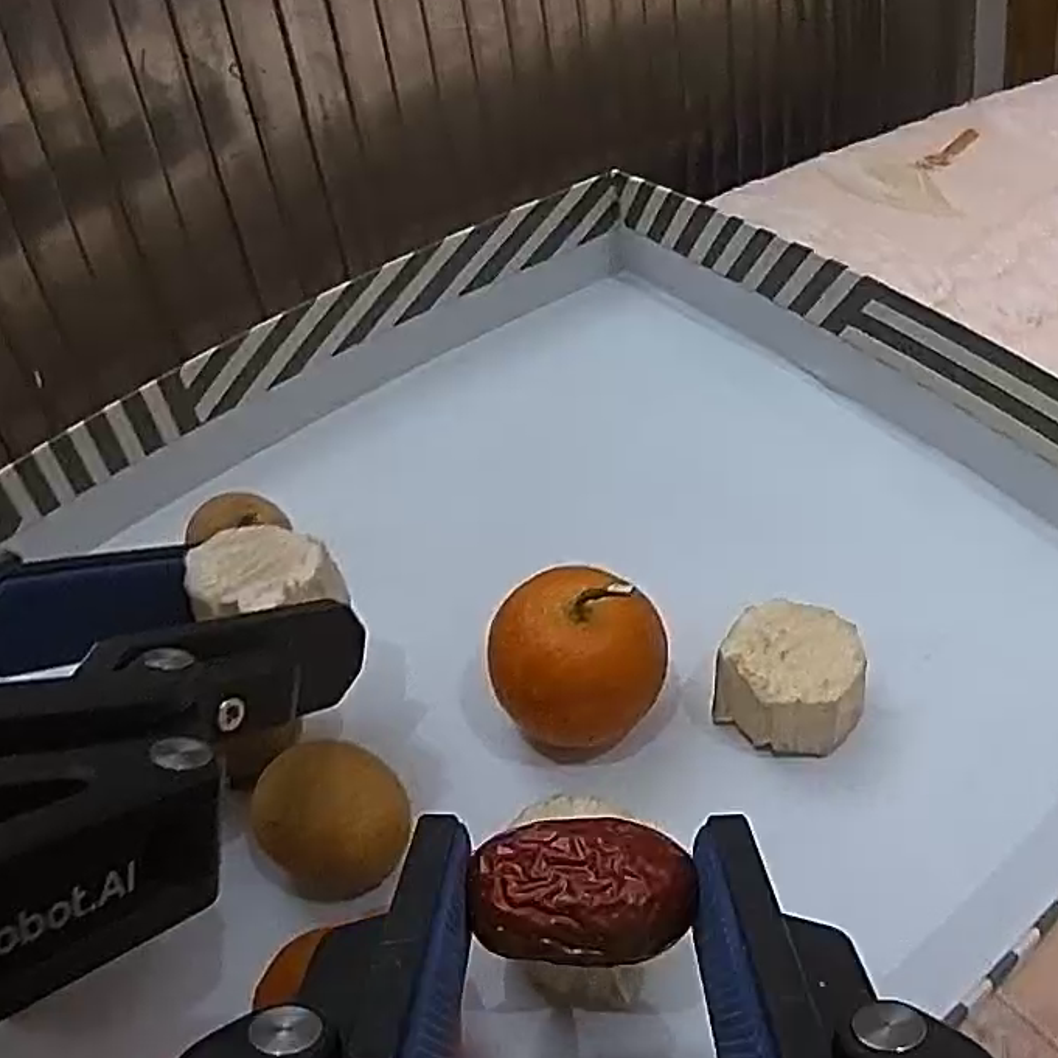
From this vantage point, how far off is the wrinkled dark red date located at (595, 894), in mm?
Its depth is about 110 millimeters.
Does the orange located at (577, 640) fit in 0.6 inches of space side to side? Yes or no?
No
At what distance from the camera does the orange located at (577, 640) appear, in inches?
6 inches, roughly.
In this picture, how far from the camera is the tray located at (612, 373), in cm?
Close to 26 centimeters.
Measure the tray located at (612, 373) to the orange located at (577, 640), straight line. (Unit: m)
It comes to 0.12 meters.
